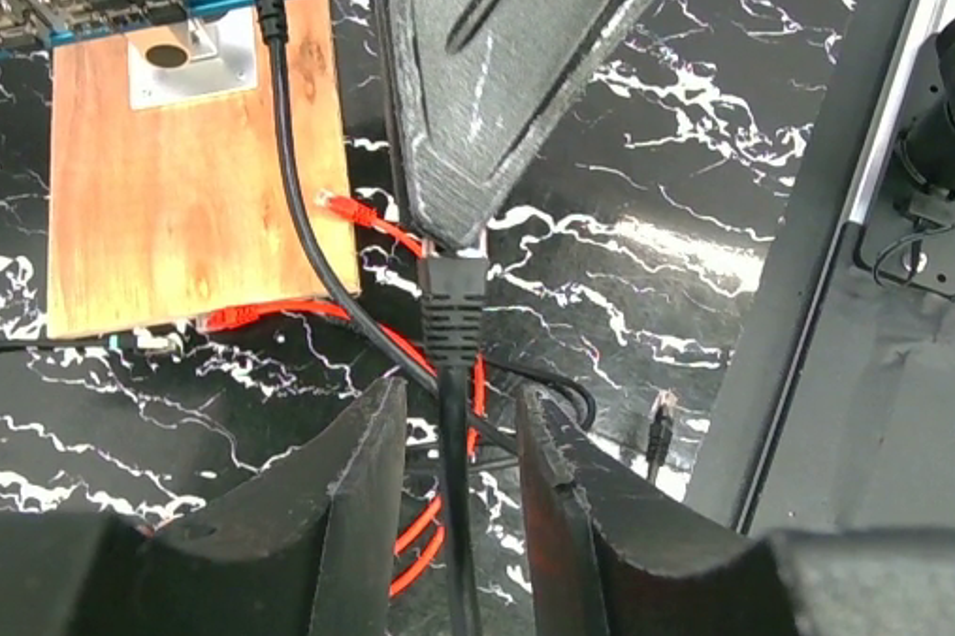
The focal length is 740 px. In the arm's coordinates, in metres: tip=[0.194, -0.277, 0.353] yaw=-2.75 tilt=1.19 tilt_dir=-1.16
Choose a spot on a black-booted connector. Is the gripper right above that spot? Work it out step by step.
Black-booted connector: pixel (453, 281)
Going straight down, the gripper lands at: (460, 402)
Offset right in the picture ≈ -0.001 m
Offset up in the picture ≈ 0.021 m
Picture right, in the arm's axes = (cos(yaw), sin(yaw)) = (cos(-2.75), sin(-2.75)) = (-0.924, -0.382)
Picture up, in the arm's axes = (-sin(yaw), cos(yaw)) = (0.382, -0.924)
Move = offset right * picture right + offset up * picture up = -0.001 * (-0.924, -0.382) + 0.021 * (0.382, -0.924) = (0.009, -0.019) m
Target = tip + move = (0.194, -0.277) + (0.009, -0.019) = (0.203, -0.296) m
Length of the move = sqrt(0.009^2 + (-0.019)^2) = 0.021 m
Lined up (within 0.02 m)? 0.021 >= 0.02, so no
